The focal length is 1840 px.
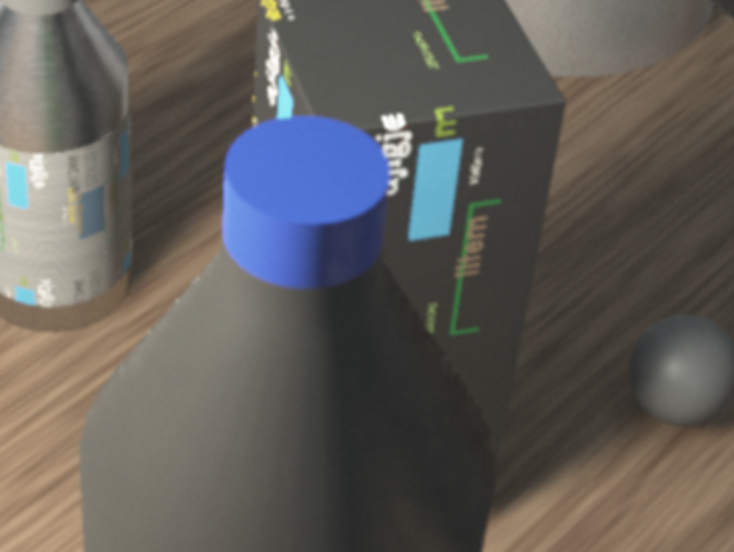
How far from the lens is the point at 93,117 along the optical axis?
0.664 m

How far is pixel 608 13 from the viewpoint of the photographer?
85.1 cm

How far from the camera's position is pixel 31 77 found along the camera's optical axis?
65.1cm

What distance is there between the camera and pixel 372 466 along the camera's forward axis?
13.91 inches

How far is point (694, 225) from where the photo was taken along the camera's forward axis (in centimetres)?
80.5

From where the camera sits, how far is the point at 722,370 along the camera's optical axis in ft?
2.273

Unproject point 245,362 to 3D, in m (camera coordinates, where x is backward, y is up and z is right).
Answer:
(-0.345, -0.016, -0.023)

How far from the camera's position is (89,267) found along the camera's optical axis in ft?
2.337

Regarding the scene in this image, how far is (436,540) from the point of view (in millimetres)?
367

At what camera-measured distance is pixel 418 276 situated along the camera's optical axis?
575mm
